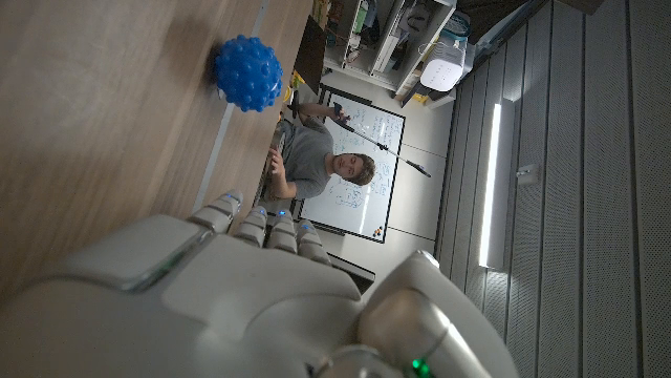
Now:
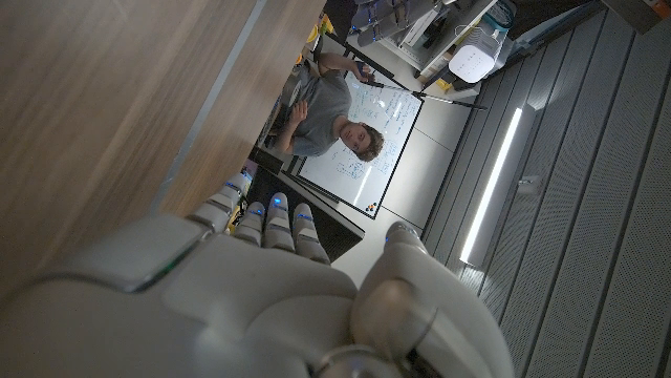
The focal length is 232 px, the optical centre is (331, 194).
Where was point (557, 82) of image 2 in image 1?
[526, 72]
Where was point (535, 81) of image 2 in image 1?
[505, 75]
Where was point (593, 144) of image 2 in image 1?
[578, 122]
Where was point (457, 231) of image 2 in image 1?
[469, 235]
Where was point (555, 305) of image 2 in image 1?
[590, 294]
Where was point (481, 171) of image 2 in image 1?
[477, 170]
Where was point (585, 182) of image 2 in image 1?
[581, 160]
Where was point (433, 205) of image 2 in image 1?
[439, 213]
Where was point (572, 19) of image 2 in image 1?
[523, 14]
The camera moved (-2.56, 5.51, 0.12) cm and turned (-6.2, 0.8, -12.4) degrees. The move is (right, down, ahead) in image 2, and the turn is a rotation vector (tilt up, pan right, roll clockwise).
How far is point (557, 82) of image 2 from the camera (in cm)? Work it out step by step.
Same point in image 1: (526, 72)
Lens distortion: small, but non-square pixels can throw off triangulation
Depth ≈ 182.3 cm
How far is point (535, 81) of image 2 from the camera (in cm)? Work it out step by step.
Same point in image 1: (505, 75)
Lens distortion: small, but non-square pixels can throw off triangulation
Depth ≈ 203.4 cm
